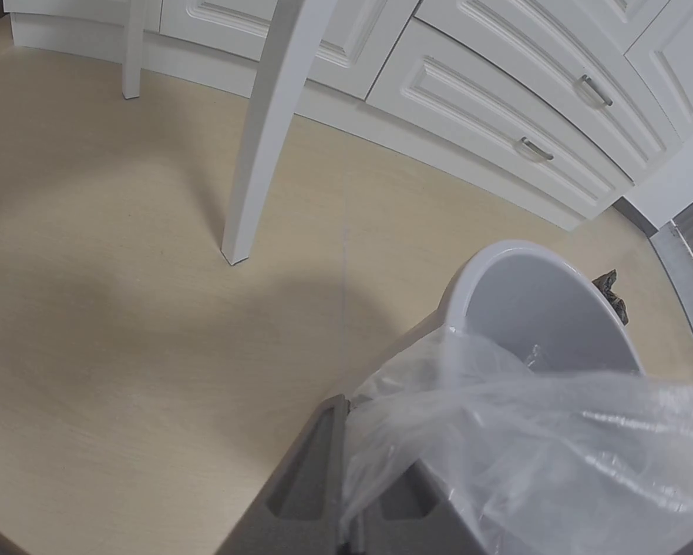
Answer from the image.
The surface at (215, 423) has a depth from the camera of 0.27 meters.
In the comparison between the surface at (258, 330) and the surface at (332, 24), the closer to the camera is the surface at (258, 330).
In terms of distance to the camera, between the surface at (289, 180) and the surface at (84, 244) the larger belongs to the surface at (289, 180).
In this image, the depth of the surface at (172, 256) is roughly 0.32 meters.
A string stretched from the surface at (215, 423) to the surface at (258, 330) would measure 0.11 meters.
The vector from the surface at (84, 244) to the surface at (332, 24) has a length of 0.48 meters.
